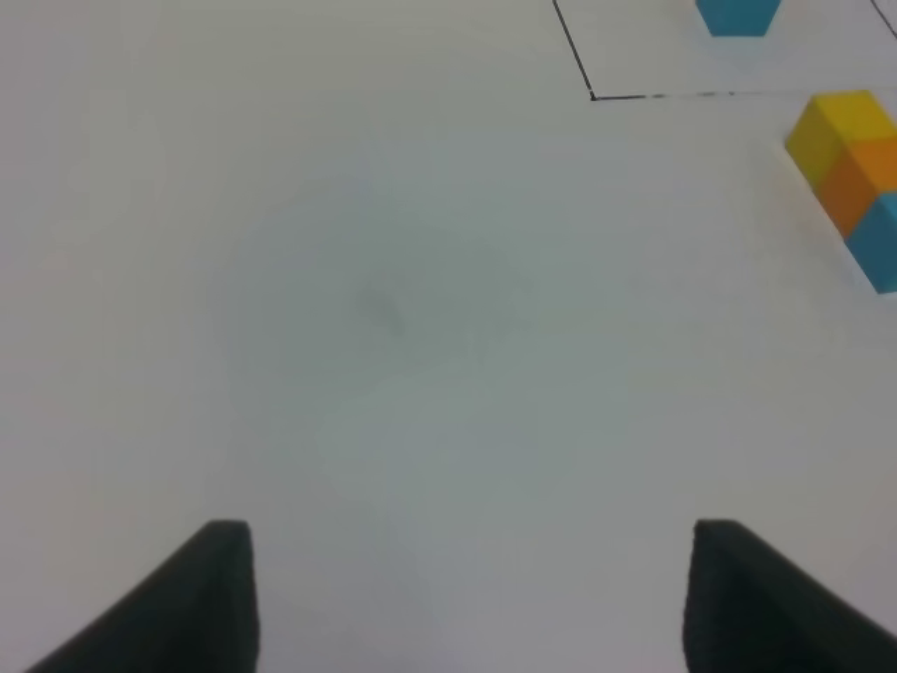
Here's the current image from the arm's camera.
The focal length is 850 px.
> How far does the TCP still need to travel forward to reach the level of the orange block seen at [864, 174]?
14 inches or so.
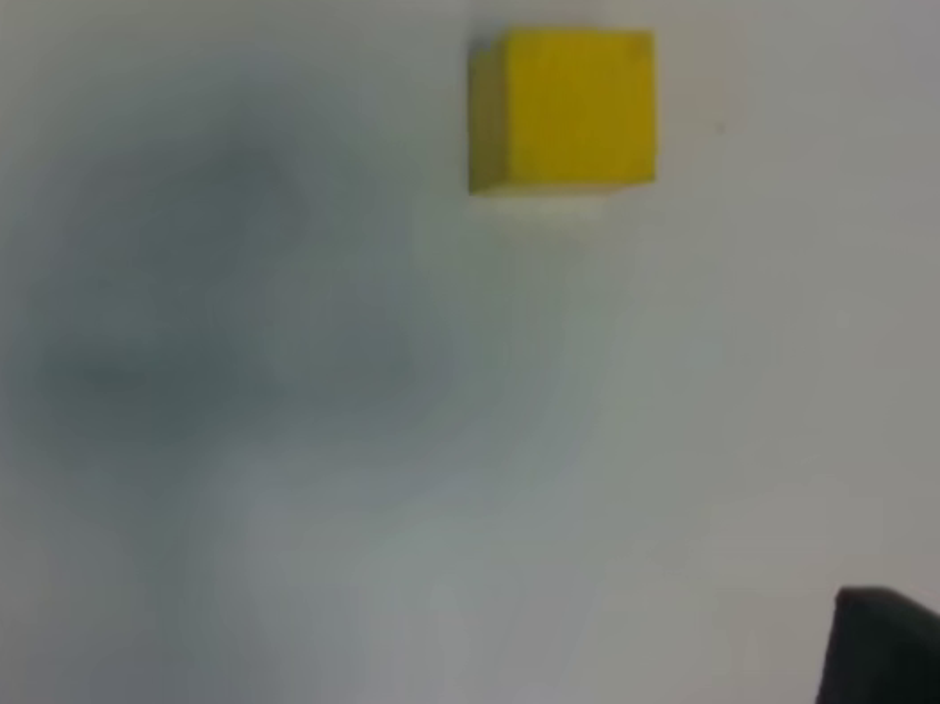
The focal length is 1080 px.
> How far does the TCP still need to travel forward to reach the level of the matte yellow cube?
7 inches or so.
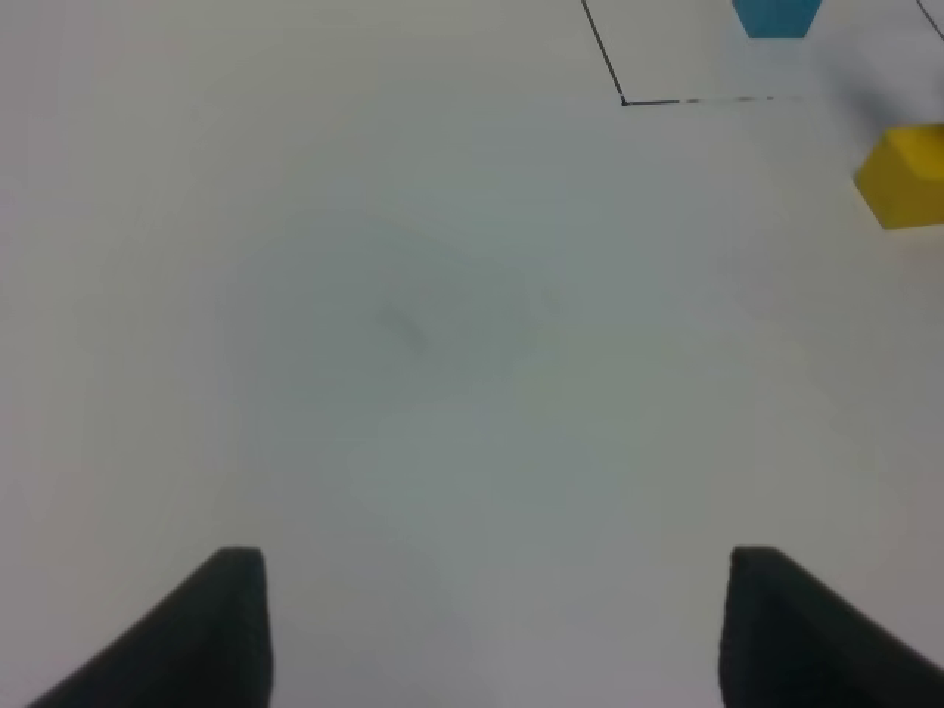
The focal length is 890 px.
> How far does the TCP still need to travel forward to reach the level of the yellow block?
14 inches or so.
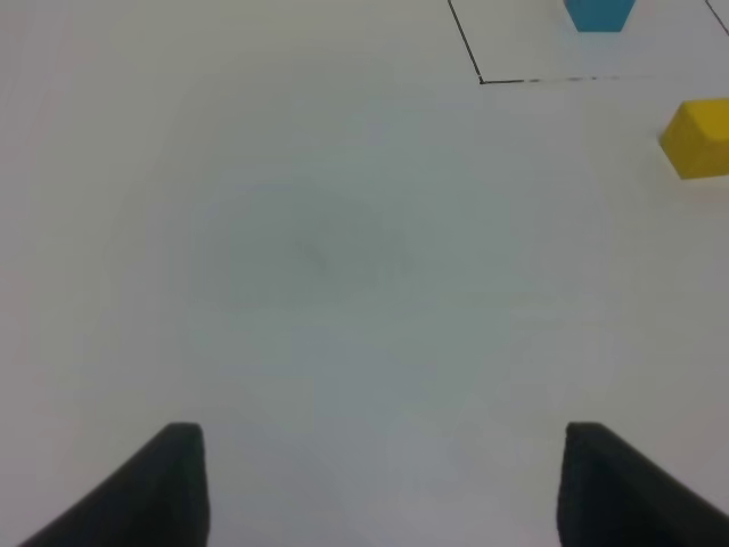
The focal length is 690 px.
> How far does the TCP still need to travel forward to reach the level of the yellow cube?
14 inches or so.
